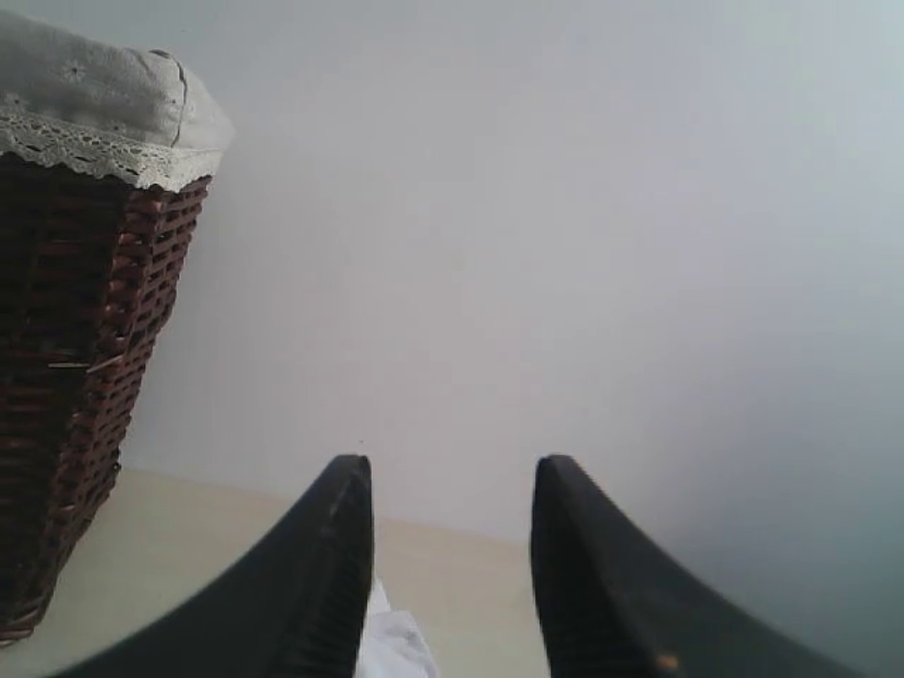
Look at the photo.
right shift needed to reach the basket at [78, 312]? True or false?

false

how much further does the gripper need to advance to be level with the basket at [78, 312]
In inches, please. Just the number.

10.7

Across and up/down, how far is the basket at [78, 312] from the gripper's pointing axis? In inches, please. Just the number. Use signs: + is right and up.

[-8.2, -2.6]

